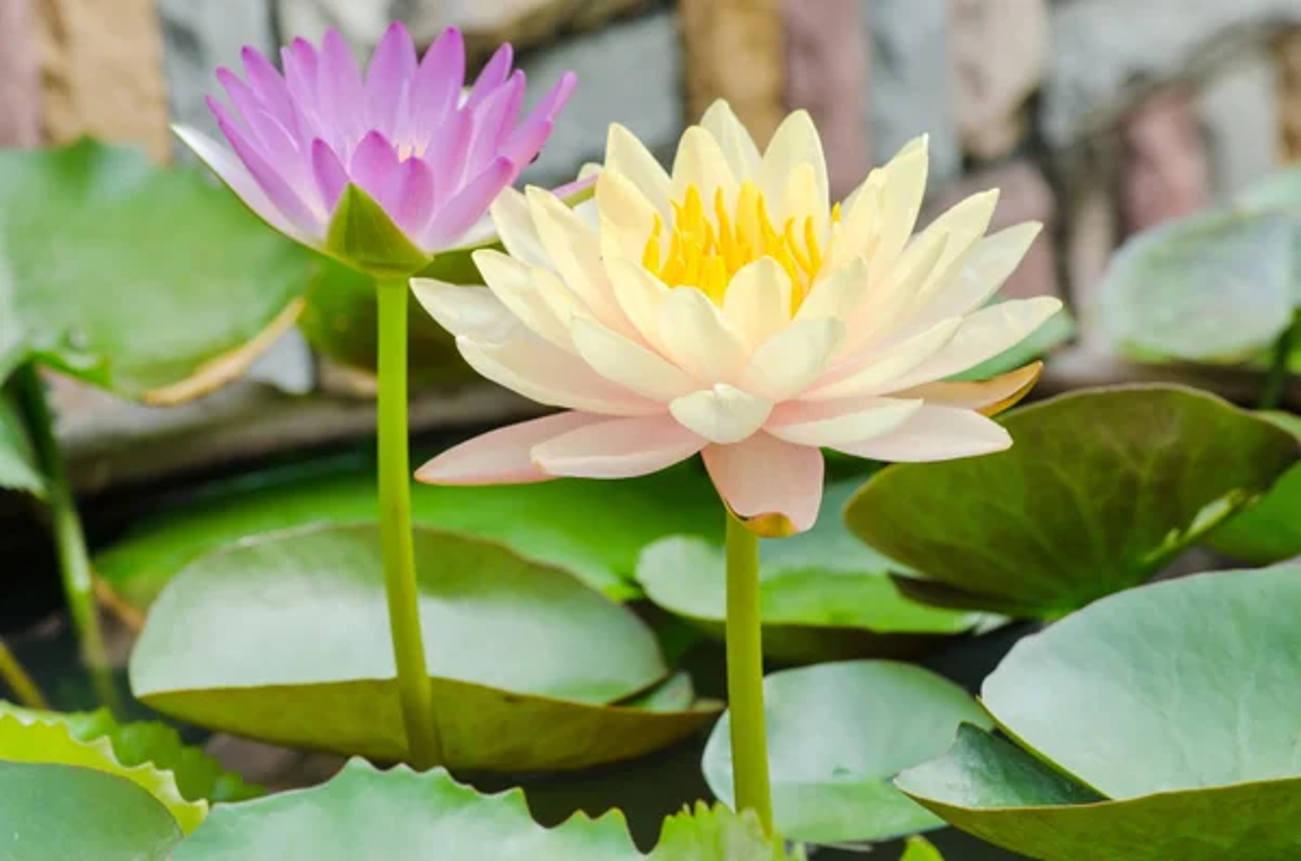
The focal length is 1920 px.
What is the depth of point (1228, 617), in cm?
43.6
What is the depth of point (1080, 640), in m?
0.435
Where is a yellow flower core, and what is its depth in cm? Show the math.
Position in the image: (731, 243)
Edge pixels: (647, 243), (816, 243)
Size in the image = 816 − 647 = 169 px
True size ≈ 3.4 cm
Distance = focal length × true size / size in the image = 1920 × 3.4 / 169 = 38.6 cm
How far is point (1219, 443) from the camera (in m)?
0.500
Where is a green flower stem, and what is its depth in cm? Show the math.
Position in the image: (404, 532)
Edge pixels: (387, 280), (417, 766)
Size in the image = √((417 − 387)² + (766 − 280)²) = 487 px
True size ≈ 11.2 cm
Distance = focal length × true size / size in the image = 1920 × 11.2 / 487 = 44.2 cm
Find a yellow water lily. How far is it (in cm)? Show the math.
Position in the image: (738, 319)
Edge pixels: (447, 328), (1059, 306)
Size in the image = √((1059 − 447)² + (328 − 306)²) = 612 px
True size ≈ 12.1 cm
Distance = focal length × true size / size in the image = 1920 × 12.1 / 612 = 38.0 cm
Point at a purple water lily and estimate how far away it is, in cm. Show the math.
Position in the image: (376, 137)
Edge pixels: (181, 137), (549, 133)
Size in the image = √((549 − 181)² + (137 − 133)²) = 368 px
True size ≈ 8.0 cm
Distance = focal length × true size / size in the image = 1920 × 8.0 / 368 = 41.7 cm
